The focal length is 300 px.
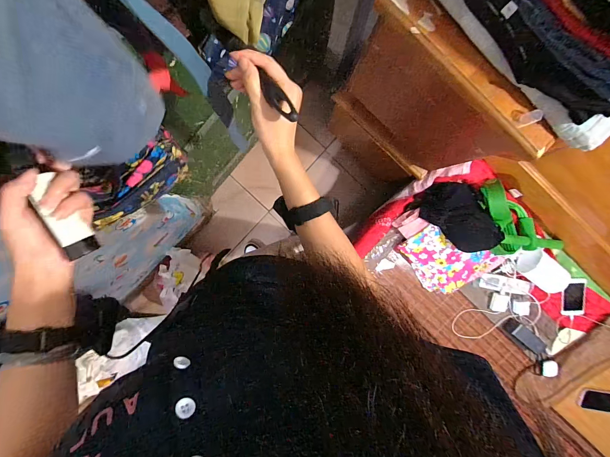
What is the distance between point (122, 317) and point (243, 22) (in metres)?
0.915

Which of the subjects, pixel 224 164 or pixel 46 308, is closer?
pixel 46 308

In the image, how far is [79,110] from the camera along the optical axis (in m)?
0.279

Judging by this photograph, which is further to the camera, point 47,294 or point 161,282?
point 161,282

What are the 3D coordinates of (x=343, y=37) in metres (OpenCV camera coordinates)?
(0.132, -0.657, 1.037)

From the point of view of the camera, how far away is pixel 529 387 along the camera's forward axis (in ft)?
3.340

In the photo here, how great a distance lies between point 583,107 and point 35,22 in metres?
0.671

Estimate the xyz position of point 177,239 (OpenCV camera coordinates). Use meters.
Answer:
(-0.528, 0.045, 1.257)

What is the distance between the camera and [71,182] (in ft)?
1.118

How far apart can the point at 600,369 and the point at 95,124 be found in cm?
139.1

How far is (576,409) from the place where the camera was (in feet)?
3.242

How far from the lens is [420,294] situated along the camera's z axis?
3.393 feet

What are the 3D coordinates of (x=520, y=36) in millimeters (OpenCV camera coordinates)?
(326, -291, 460)

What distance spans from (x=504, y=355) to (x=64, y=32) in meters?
1.290

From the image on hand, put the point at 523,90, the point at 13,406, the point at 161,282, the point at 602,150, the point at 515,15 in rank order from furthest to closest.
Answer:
the point at 161,282, the point at 602,150, the point at 523,90, the point at 515,15, the point at 13,406

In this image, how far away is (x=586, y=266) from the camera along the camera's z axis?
100.2 centimetres

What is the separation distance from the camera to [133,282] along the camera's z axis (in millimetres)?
1178

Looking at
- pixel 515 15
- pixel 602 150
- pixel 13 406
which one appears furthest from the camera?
pixel 602 150

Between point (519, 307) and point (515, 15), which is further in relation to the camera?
point (519, 307)

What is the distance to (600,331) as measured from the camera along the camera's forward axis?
3.068 feet

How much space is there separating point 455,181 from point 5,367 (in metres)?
1.051

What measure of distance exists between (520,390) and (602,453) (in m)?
0.311

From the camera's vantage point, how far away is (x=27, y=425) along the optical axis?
1.086ft
